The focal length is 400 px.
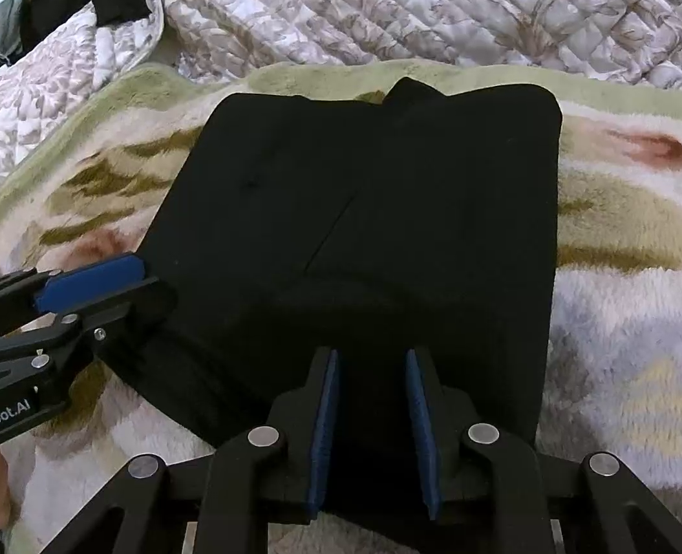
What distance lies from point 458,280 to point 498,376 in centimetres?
3.7

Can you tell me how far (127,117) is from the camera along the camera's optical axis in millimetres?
404

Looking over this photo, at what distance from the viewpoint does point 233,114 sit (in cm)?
22.6

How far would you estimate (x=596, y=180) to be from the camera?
0.154 metres

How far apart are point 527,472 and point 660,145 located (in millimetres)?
215

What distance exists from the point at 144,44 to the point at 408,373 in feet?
1.861

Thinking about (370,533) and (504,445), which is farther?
(370,533)

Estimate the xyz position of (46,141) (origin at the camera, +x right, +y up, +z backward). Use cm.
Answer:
(-35.5, 15.4, -35.7)

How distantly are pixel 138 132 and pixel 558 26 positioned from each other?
38.2cm

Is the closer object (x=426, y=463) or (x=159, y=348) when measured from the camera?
(x=426, y=463)

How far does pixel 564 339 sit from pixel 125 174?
0.340 metres

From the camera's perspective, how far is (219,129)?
0.223 meters

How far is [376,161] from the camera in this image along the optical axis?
0.600ft

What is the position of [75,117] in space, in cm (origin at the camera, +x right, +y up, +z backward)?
(-32.4, 18.6, -37.3)

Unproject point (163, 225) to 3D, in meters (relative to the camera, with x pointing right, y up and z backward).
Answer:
(-0.096, 0.026, -0.198)

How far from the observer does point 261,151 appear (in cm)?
20.7

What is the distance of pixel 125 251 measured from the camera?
0.274 meters

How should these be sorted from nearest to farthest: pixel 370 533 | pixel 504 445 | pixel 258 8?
pixel 504 445, pixel 370 533, pixel 258 8

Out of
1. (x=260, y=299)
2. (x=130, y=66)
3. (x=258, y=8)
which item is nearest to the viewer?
(x=260, y=299)

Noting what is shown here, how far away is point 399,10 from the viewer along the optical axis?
0.303m

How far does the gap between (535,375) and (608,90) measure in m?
0.246

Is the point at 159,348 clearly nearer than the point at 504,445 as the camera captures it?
No

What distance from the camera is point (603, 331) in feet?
0.388
